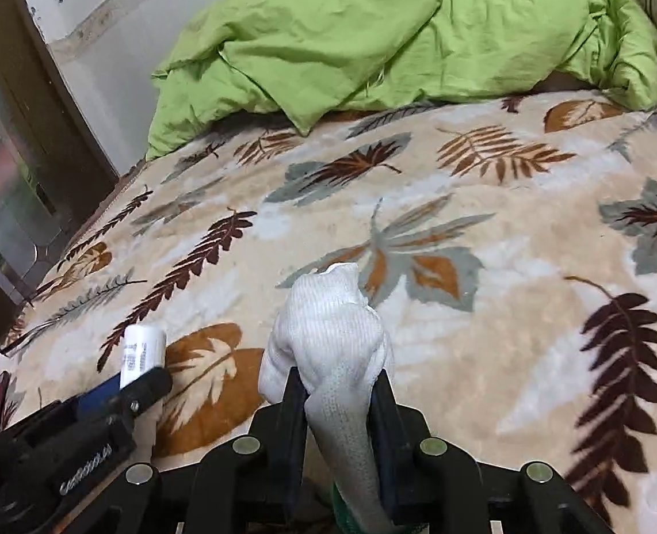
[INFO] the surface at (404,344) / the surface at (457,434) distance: 7 centimeters
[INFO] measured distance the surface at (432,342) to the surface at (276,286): 14 centimeters
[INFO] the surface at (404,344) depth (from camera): 21 centimeters
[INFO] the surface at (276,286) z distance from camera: 29 centimeters
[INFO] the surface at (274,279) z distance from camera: 30 centimeters
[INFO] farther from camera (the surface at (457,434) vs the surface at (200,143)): the surface at (200,143)
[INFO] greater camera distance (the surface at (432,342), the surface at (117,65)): the surface at (117,65)
